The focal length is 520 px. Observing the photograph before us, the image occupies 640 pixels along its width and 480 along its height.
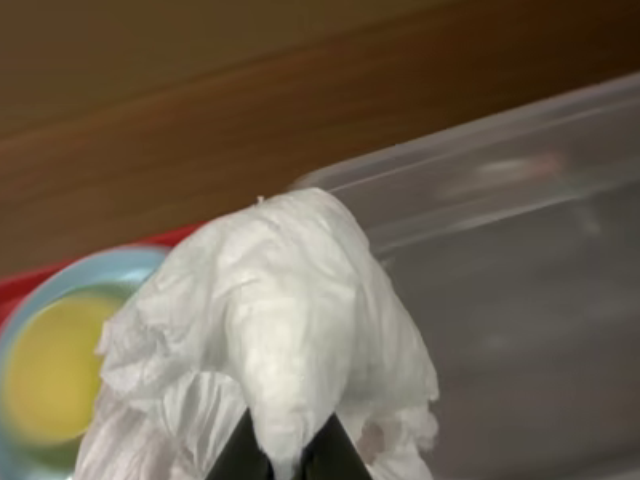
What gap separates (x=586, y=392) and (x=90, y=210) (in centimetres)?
38.0

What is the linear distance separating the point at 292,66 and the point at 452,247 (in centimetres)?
23.2

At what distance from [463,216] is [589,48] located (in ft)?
0.67

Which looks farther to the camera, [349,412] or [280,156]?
[280,156]

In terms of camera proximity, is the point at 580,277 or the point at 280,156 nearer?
the point at 580,277

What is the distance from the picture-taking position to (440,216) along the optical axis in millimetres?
356

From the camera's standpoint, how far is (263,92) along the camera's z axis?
464 millimetres

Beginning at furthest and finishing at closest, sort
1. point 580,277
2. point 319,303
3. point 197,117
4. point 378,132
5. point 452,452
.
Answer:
point 197,117 → point 378,132 → point 580,277 → point 452,452 → point 319,303

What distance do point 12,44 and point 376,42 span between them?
12.58 inches

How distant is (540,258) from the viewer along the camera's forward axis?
1.135ft

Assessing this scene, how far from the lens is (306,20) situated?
0.47m

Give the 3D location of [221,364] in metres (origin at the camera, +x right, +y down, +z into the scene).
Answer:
(-0.021, 0.026, 0.110)

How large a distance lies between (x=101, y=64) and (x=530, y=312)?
1.340ft

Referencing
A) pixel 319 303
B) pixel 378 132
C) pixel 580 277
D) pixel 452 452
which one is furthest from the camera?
pixel 378 132

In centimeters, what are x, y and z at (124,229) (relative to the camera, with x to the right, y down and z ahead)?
(-15.9, -0.8, 41.1)

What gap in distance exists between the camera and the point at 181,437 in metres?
0.11

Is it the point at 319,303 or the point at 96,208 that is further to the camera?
the point at 96,208

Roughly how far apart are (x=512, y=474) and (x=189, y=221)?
10.89 inches

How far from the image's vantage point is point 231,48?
0.47 meters

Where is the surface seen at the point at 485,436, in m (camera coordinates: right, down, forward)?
(0.092, 0.109, 0.298)

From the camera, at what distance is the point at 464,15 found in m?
0.47

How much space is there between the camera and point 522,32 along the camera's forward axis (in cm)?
45.2

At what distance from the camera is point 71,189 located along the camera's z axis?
440 mm
